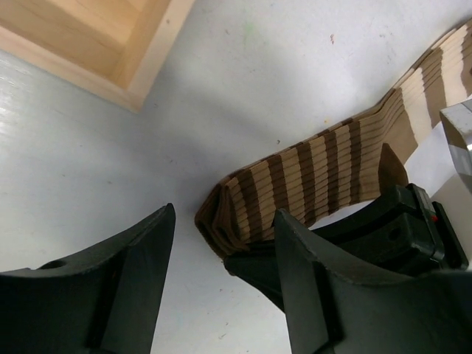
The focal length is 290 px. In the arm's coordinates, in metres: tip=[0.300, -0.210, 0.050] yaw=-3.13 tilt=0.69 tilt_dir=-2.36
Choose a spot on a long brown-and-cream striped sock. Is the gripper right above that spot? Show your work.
Long brown-and-cream striped sock: pixel (341, 167)
Spot straight below the gripper: (192, 183)
Offset right in the image ~ 0.125 m
Offset up in the image ~ -0.009 m, ignoring height (the point only appears above the landing spot because of the viewpoint)
Image right, in the arm's axes = (cos(yaw), sin(yaw)) = (cos(-3.13), sin(-3.13)) = (-1.000, -0.012)
Image up, in the arm's axes = (-sin(yaw), cos(yaw)) = (0.012, -1.000)
Move = offset right * image right + offset up * image up = 0.125 * (-1.000, -0.012) + (-0.009) * (0.012, -1.000) = (-0.125, 0.007) m
Target = tip + move = (0.300, -0.210) + (-0.125, 0.007) = (0.175, -0.203) m
Distance to move = sqrt((-0.125)**2 + 0.007**2) = 0.125 m
Lined up (within 0.02 m)? 0.125 >= 0.02, so no
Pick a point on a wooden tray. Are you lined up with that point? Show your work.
Wooden tray: pixel (107, 46)
Spot straight below the gripper: (192, 183)
Offset right in the image ~ -0.039 m
Offset up in the image ~ 0.079 m
Image right, in the arm's axes = (cos(yaw), sin(yaw)) = (cos(-3.13), sin(-3.13)) = (-1.000, -0.012)
Image up, in the arm's axes = (-sin(yaw), cos(yaw)) = (0.012, -1.000)
Move = offset right * image right + offset up * image up = -0.039 * (-1.000, -0.012) + 0.079 * (0.012, -1.000) = (0.040, -0.079) m
Target = tip + move = (0.300, -0.210) + (0.040, -0.079) = (0.340, -0.289) m
Distance to move = sqrt(0.040**2 + (-0.079)**2) = 0.089 m
Lined up (within 0.02 m)? 0.089 >= 0.02, so no
